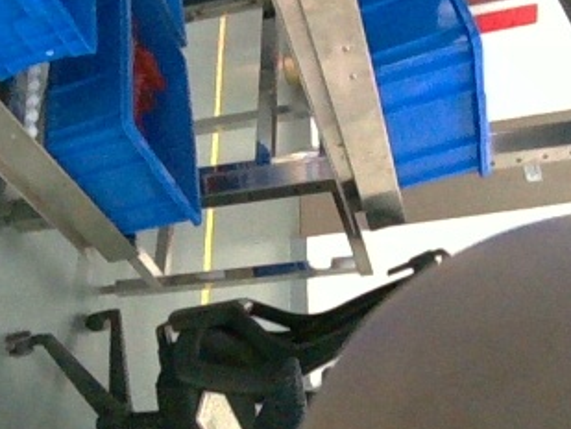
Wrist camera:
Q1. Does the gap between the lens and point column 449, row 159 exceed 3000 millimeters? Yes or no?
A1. no

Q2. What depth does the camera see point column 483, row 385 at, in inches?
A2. around 3.7 inches

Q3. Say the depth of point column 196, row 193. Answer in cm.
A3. around 159.1 centimeters

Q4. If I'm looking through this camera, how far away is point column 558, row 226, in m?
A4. around 0.108 meters

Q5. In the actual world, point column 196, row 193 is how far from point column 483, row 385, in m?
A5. around 1.515 meters

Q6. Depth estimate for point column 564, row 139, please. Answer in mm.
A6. around 1526 millimeters

